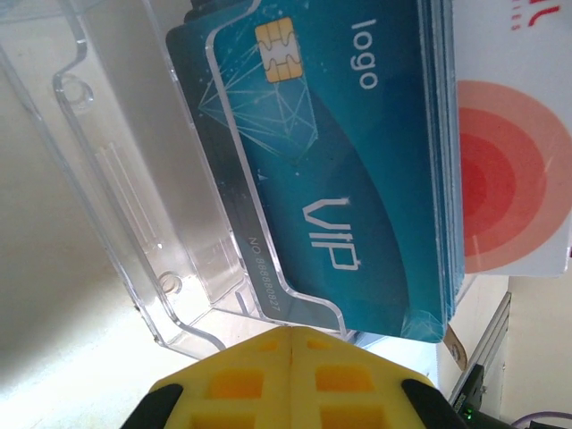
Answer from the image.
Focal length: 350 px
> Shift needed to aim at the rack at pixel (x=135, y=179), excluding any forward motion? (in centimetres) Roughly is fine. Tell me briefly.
Just 5cm to the left and 4cm up.
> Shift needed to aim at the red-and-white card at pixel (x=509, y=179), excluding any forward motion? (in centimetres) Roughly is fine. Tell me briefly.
Just 5cm to the right and 4cm up.
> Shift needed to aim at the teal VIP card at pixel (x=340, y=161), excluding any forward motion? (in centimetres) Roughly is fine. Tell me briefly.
Just 1cm to the right and 5cm up.
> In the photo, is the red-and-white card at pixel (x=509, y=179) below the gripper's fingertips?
No.
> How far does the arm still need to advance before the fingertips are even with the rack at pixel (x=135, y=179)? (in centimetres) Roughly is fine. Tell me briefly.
Estimated 3cm.
